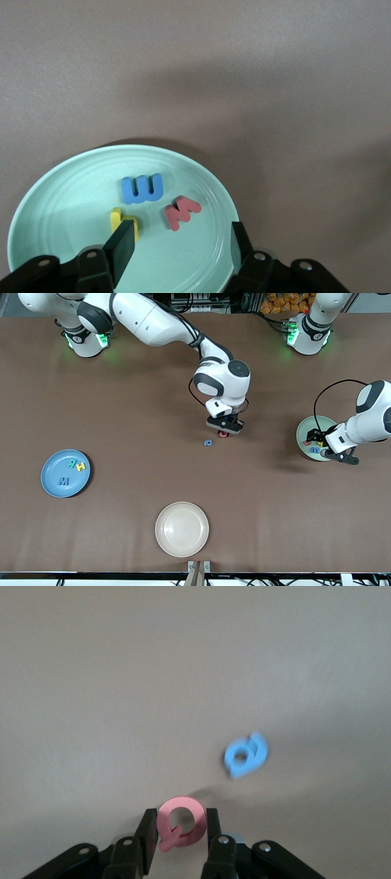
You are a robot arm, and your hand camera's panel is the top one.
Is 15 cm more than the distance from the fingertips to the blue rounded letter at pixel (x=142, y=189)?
yes
